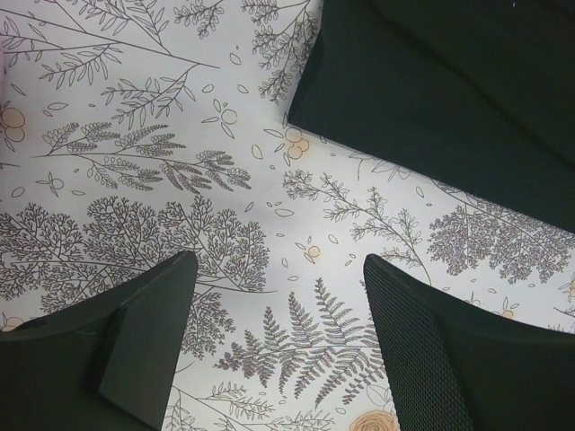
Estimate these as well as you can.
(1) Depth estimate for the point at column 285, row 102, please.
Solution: approx. 7.6 inches
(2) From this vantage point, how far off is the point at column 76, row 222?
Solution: approx. 7.5 inches
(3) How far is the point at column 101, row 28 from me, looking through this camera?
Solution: approx. 6.6 inches
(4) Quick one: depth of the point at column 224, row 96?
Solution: approx. 7.3 inches
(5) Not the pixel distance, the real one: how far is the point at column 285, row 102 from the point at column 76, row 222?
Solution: approx. 5.2 inches
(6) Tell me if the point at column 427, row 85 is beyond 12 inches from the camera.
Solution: nope
